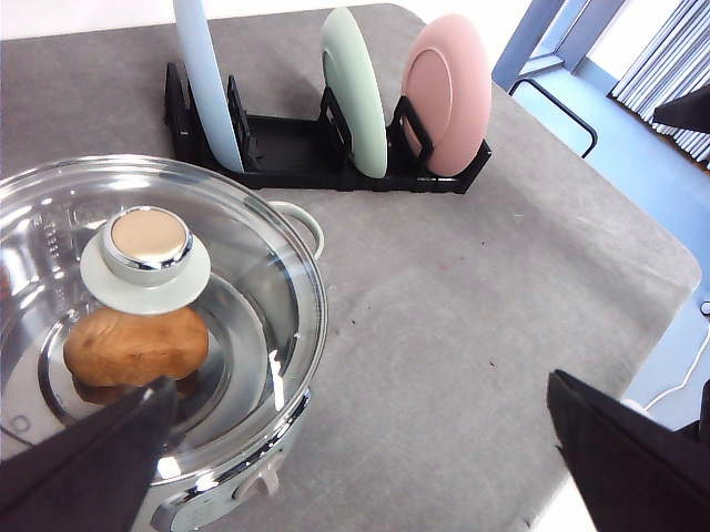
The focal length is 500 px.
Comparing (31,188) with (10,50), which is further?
(10,50)

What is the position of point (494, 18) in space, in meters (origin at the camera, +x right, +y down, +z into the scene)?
(0.355, -0.702, 1.439)

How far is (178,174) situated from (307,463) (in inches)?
10.35

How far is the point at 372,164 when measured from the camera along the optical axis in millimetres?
625

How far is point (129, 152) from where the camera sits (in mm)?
575

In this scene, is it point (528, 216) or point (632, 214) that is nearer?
point (528, 216)

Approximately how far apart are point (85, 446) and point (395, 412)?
422 millimetres

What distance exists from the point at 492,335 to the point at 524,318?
63 millimetres

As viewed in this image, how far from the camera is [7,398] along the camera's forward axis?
345mm

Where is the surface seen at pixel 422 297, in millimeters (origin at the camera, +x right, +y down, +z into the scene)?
(63, 38, 595)

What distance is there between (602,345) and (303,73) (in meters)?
0.594

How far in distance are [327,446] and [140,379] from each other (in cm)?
17.4

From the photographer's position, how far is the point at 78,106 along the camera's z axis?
0.590 m

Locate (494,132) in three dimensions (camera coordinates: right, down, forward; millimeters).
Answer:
(222, -236, 896)

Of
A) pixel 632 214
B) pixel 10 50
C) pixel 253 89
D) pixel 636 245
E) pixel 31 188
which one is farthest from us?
pixel 632 214

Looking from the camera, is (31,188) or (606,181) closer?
(31,188)

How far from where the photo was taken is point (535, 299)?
2.169 feet

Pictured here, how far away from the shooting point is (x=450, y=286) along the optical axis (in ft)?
2.042

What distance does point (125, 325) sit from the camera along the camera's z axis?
1.127ft

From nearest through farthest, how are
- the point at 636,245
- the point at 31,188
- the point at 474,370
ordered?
the point at 31,188 < the point at 474,370 < the point at 636,245

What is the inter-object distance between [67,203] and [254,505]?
0.269 m

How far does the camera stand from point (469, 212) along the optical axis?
0.729 meters

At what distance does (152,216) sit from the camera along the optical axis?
0.961ft
